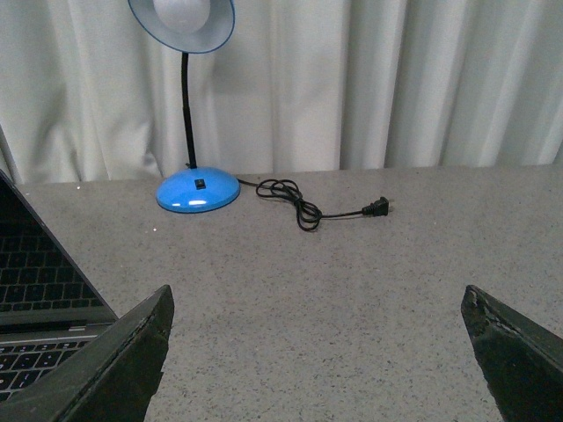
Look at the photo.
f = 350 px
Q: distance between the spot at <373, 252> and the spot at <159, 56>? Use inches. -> About 18.1 in.
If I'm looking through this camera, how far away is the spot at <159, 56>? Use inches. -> About 22.4 in.
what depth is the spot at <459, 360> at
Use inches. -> About 12.5 in.
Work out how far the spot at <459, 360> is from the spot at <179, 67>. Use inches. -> About 22.0 in.
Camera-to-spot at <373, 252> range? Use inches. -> About 18.1 in.
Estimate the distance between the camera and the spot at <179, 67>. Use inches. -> About 22.4 in.
